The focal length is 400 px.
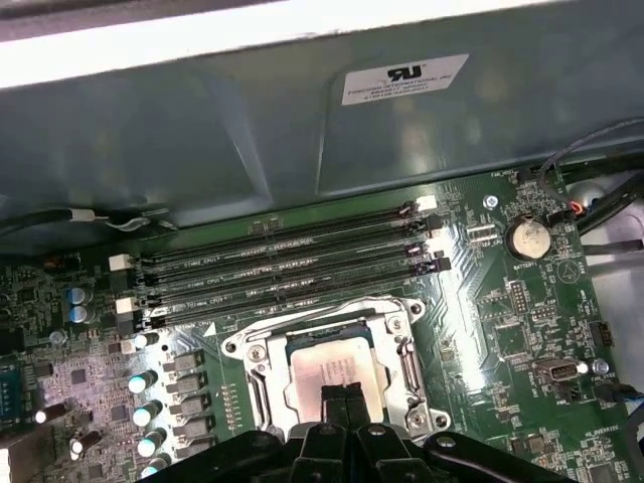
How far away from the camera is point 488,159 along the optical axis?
7.45 inches

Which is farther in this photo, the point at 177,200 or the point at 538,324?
the point at 538,324

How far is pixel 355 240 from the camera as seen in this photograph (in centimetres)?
20.4

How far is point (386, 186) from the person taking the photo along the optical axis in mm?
205

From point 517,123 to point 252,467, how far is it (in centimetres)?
14.5

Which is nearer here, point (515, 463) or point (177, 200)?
point (515, 463)

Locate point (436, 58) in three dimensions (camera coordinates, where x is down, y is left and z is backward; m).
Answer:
(-0.044, -0.028, -0.094)

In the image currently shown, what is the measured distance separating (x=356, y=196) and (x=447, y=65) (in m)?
0.112

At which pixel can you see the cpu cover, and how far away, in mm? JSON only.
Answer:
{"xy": [403, 324], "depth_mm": 196}

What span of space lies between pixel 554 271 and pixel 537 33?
15.1 centimetres

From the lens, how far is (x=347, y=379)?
189mm

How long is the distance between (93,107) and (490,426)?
8.34 inches

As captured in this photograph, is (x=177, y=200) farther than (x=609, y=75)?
Yes

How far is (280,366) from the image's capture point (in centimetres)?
19.0

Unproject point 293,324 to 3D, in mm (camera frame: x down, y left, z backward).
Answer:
(39, 13, -196)

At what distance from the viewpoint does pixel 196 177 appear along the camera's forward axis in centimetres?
14.7

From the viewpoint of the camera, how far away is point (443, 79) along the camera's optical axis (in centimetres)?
10.4

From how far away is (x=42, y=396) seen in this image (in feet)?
0.623
